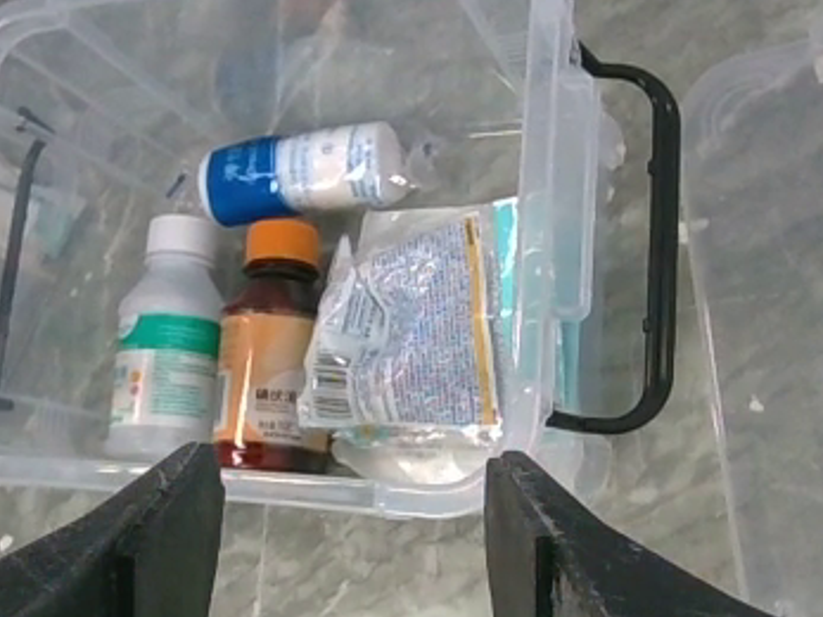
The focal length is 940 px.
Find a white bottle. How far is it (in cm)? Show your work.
Location: (171, 314)
Opposite edges: (119, 332), (216, 342)
Size in the image = sqrt((216 - 119)^2 + (342 - 332)^2) = 98 px
Physical size ≈ 3.9 cm
Distance = focal length * physical size / size in the image = 940 * 3.9 / 98 = 37.4 cm
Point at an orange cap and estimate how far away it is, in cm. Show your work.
Location: (288, 238)
Opposite edges: (248, 239), (319, 244)
Size in the image = sqrt((319 - 248)^2 + (244 - 239)^2) = 71 px
Physical size ≈ 2.8 cm
Distance = focal length * physical size / size in the image = 940 * 2.8 / 71 = 37.1 cm
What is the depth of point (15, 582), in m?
0.091
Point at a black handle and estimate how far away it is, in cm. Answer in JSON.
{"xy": [662, 103], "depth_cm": 27.4}
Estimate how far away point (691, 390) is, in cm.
32.4
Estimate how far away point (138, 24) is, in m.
0.313
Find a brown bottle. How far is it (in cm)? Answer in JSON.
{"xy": [266, 326], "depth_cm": 34.6}
